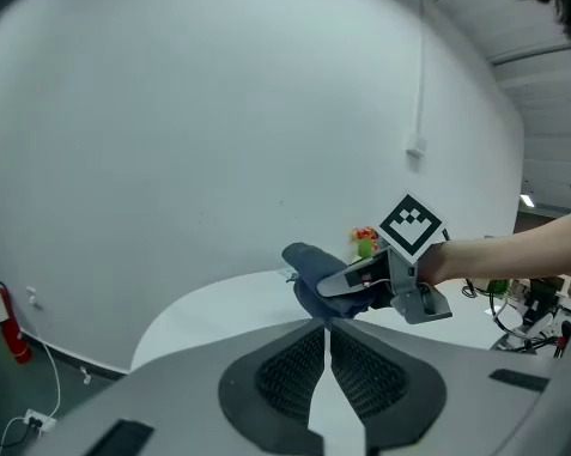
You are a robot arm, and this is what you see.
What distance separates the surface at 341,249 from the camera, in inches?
approximately 26.4 in
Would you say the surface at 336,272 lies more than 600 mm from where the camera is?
no
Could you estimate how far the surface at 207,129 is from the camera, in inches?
approximately 20.5 in
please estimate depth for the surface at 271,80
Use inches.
approximately 20.0 in
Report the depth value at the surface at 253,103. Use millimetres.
approximately 520 mm
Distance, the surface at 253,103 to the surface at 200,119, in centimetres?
approximately 16.9 cm
